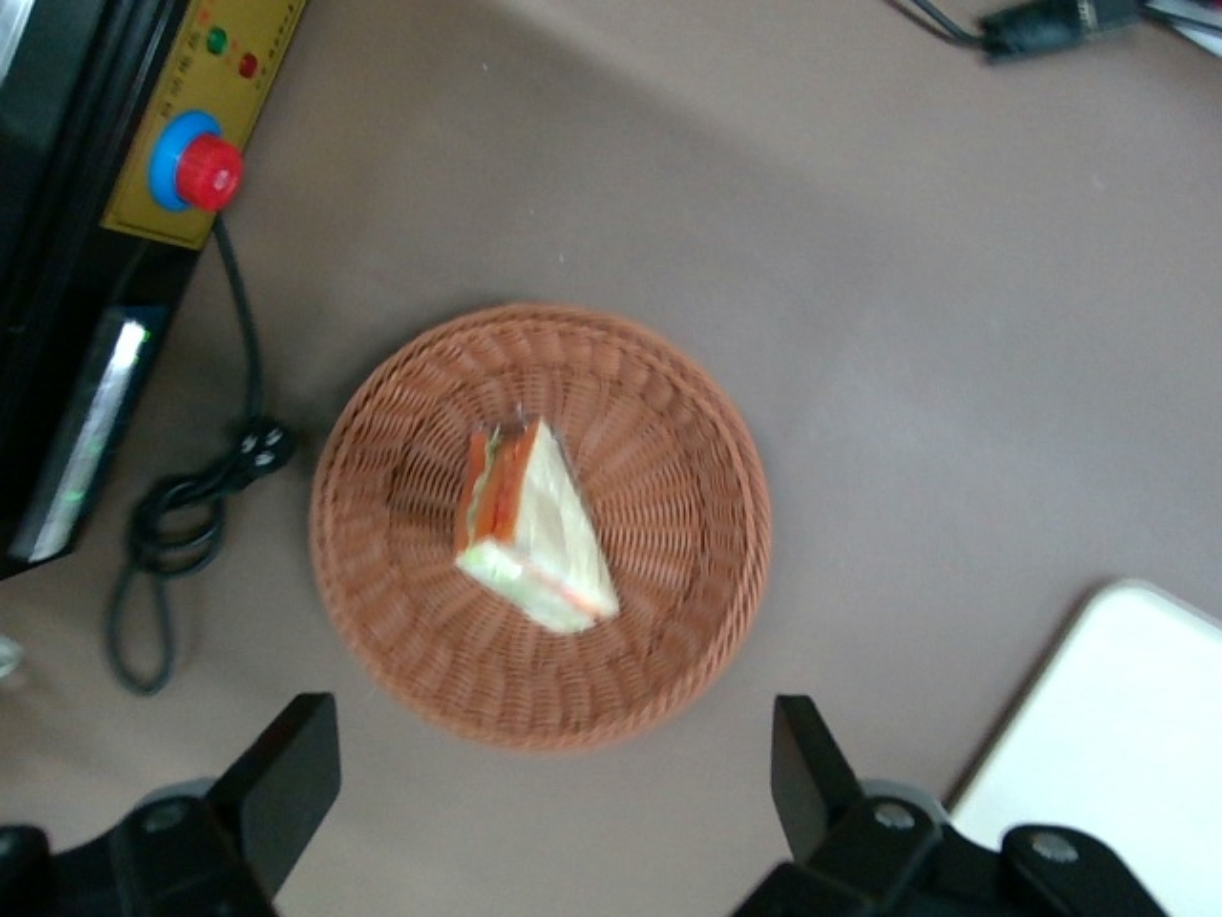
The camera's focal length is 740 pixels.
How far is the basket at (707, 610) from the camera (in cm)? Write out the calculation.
True size ≈ 29.1 cm
Edge pixels: (365, 380), (717, 674)
Apparent size = √((717 - 365)² + (674 - 380)²) = 459 px
Distance = focal length × true size / apparent size = 740 × 29.1 / 459 = 46.9 cm
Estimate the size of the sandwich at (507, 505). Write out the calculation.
True size ≈ 14.3 cm
Edge pixels: (478, 432), (559, 632)
Apparent size = √((559 - 478)² + (632 - 432)²) = 216 px
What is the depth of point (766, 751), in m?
0.558
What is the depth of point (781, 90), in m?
0.480
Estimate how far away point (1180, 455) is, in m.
0.529
